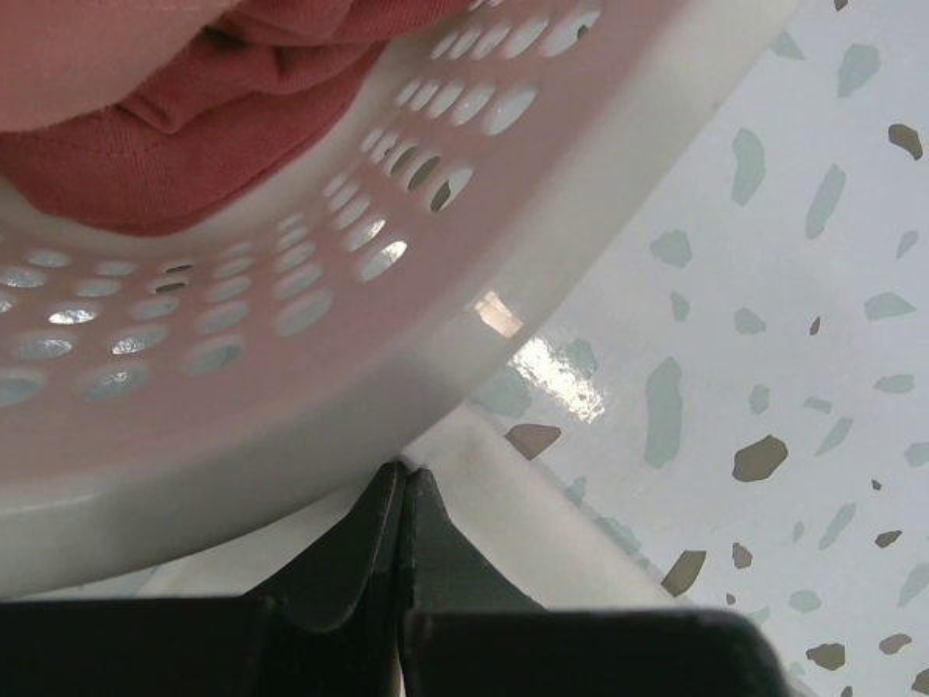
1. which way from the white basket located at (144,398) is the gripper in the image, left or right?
right
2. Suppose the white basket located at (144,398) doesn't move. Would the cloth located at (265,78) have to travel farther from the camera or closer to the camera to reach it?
closer
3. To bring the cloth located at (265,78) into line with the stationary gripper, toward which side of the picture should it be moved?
right
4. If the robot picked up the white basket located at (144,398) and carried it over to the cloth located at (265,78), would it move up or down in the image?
up
